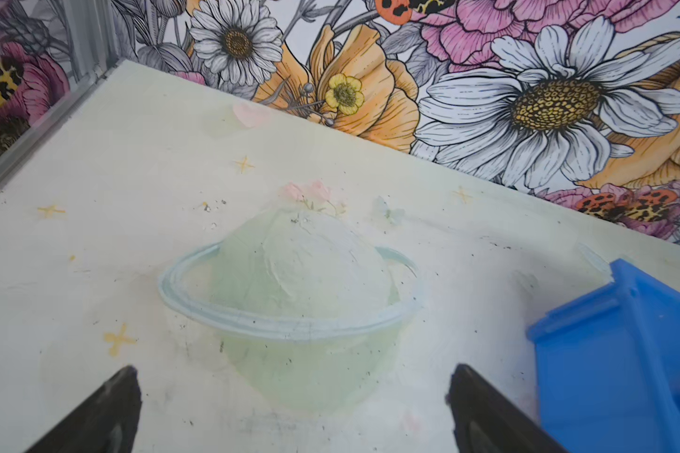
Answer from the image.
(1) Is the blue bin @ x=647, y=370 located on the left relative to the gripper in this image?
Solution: No.
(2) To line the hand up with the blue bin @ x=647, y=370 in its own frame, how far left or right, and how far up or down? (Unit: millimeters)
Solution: Move the gripper 249 mm right and 110 mm down.
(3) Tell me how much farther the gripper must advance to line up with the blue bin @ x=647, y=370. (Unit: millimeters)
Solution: Roughly 90 mm ahead of the tips.
